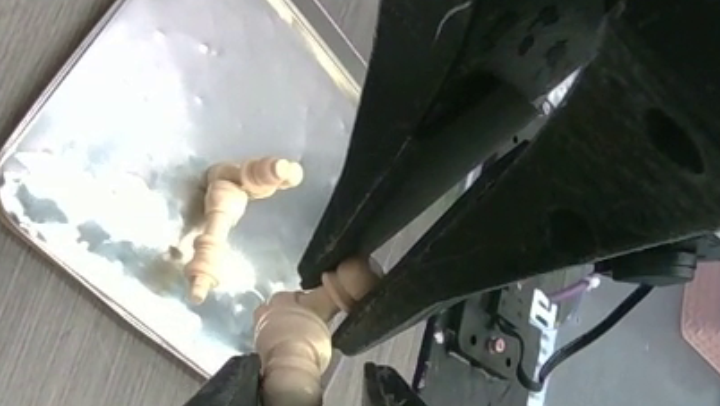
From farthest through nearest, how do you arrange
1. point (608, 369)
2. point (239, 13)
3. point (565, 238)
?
point (608, 369) > point (239, 13) > point (565, 238)

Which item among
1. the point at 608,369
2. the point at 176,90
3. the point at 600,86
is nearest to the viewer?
the point at 600,86

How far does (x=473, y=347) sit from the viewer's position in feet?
1.528

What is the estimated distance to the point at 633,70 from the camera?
0.071 m

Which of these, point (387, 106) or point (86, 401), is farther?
point (86, 401)

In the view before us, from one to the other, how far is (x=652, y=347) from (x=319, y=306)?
574 millimetres

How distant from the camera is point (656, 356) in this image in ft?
2.196

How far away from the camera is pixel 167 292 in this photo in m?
0.322

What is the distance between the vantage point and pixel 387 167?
0.130 metres

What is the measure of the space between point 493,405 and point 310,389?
368 millimetres

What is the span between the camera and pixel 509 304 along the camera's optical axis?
1.633 feet

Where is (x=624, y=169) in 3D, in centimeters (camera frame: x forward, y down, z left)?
(8.6, -0.3, -2.8)

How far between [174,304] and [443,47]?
0.797ft

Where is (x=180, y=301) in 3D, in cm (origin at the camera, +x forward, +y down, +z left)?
(32.5, 4.2, 7.7)

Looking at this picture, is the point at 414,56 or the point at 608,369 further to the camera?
the point at 608,369

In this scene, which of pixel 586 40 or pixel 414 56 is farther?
pixel 586 40

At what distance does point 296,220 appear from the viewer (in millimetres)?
381

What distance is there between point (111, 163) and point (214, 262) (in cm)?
5.7

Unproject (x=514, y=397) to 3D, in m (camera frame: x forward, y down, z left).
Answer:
(0.501, 0.128, -0.101)

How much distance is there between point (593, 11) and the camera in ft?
0.433

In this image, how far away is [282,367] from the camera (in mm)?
143

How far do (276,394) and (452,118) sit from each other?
0.187 ft

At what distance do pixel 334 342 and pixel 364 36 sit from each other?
0.297 meters
